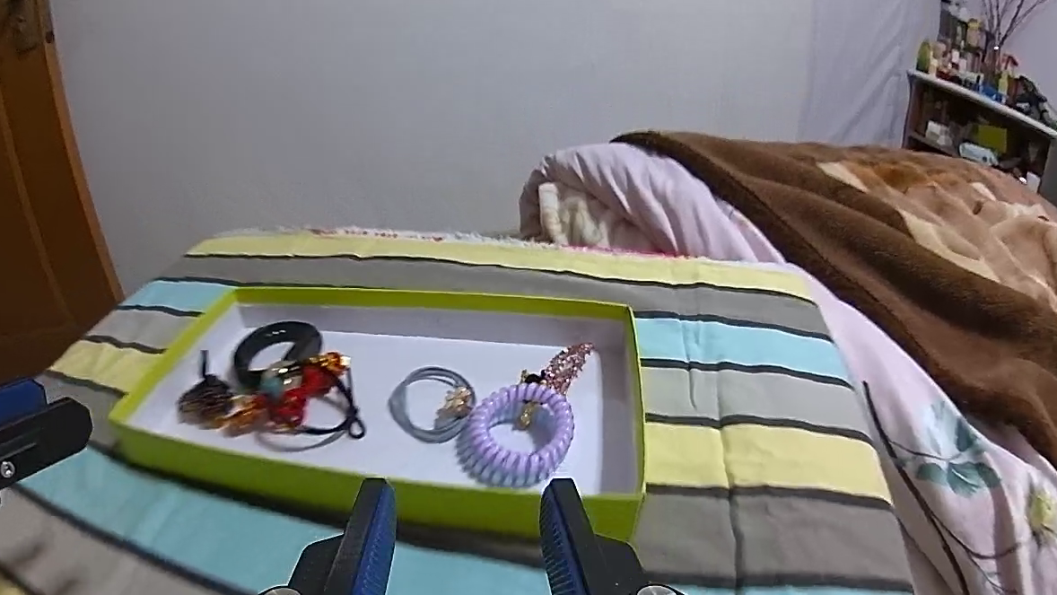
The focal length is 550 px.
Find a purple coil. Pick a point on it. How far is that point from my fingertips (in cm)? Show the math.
Where the fingertips would meet: pixel (467, 510), depth ≈ 12.9 cm
Purple coil: pixel (494, 466), depth ≈ 25.7 cm
Ahead = object depth - fingertip depth = 25.7 - 12.9 = 12.8 cm
Right of the fingertips ≈ 1.4 cm
Down from the fingertips ≈ 1.4 cm
Distance = sqrt(ahead^2 + right^2 + down^2) = sqrt(12.8^2 + 1.4^2 + 1.4^2) = 13.0 cm
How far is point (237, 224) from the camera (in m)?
1.284
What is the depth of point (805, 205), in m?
0.536
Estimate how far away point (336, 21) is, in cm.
106.0
